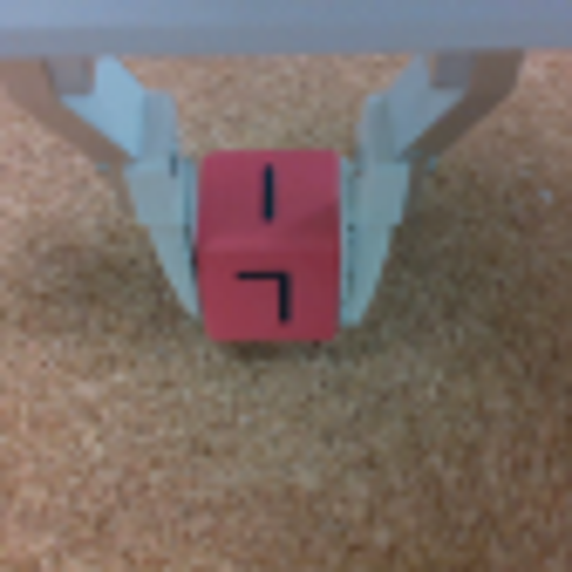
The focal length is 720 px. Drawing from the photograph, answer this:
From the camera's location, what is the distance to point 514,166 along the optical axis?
25.8cm

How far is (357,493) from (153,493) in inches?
2.01

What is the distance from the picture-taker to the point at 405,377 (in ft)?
0.664

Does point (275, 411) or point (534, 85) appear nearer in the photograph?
point (275, 411)

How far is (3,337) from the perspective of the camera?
208 mm

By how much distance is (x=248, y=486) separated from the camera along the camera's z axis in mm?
181

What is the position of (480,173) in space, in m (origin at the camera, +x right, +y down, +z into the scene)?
(0.067, -0.040, 0.256)

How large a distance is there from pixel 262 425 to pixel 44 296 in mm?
79

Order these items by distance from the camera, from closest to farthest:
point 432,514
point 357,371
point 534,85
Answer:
point 432,514, point 357,371, point 534,85

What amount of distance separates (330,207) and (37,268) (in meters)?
0.103

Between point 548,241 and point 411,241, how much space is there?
1.76 inches

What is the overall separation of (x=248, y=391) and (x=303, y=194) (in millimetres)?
59

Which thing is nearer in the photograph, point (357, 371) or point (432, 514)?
point (432, 514)

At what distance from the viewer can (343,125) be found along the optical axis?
10.67 inches

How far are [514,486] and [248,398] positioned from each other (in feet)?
0.238

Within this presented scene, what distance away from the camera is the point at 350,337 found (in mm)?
211

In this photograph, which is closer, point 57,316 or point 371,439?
point 371,439

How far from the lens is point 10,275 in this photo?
22.1 cm

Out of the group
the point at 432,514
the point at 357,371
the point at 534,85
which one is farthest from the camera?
the point at 534,85

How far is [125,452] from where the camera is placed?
186 millimetres

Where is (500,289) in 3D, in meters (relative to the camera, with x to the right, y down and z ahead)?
(0.064, 0.001, 0.223)

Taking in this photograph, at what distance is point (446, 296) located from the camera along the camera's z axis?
0.221m

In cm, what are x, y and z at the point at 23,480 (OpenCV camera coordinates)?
(-6.7, 4.8, 18.1)
